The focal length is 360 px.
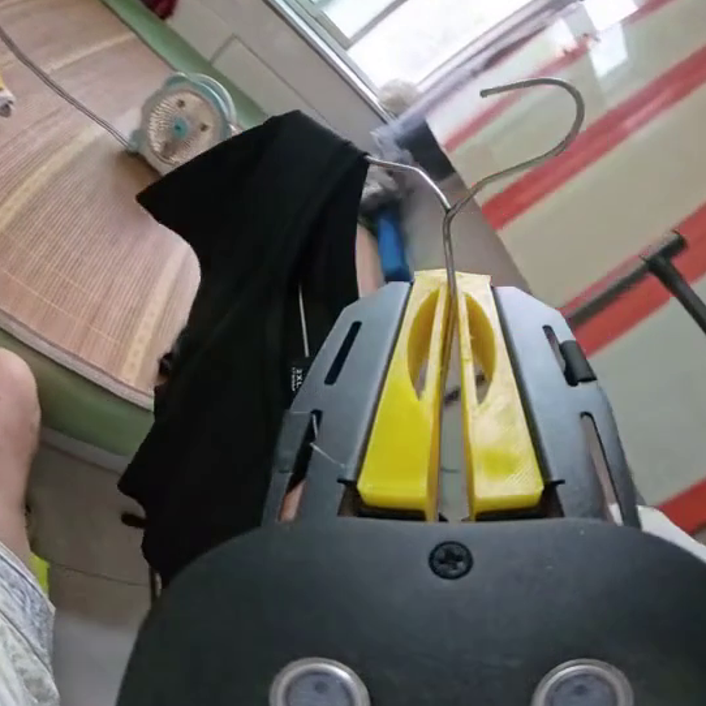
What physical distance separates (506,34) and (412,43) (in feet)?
2.480

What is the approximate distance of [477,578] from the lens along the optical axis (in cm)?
4.7

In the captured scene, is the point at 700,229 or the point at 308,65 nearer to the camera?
the point at 700,229

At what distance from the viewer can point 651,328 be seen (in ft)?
2.309

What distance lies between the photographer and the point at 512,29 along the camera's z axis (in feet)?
5.983

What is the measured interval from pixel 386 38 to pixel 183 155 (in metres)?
2.053

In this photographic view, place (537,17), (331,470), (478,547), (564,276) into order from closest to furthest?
1. (478,547)
2. (331,470)
3. (564,276)
4. (537,17)

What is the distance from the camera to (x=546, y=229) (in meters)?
1.044

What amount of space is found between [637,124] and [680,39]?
22.98 inches

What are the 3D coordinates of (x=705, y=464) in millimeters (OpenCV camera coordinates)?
(755, 308, 551)

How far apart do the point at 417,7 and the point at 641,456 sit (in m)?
3.113

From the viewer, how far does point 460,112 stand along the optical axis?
1675 millimetres

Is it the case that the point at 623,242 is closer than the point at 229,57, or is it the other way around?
the point at 623,242

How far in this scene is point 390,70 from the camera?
2371 mm

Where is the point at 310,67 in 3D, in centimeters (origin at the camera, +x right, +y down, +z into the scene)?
(-43.3, -192.1, 207.5)

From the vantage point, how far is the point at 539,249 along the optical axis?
1048 millimetres

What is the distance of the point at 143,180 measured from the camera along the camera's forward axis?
125.0cm

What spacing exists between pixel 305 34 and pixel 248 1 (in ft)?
1.550

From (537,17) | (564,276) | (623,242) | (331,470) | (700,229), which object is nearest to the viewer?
(331,470)

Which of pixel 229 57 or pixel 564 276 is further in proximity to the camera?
pixel 229 57

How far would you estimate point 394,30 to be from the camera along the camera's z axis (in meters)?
2.094

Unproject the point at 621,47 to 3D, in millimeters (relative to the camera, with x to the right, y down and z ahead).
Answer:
(1098, -1333, 903)

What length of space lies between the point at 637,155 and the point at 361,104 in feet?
6.930
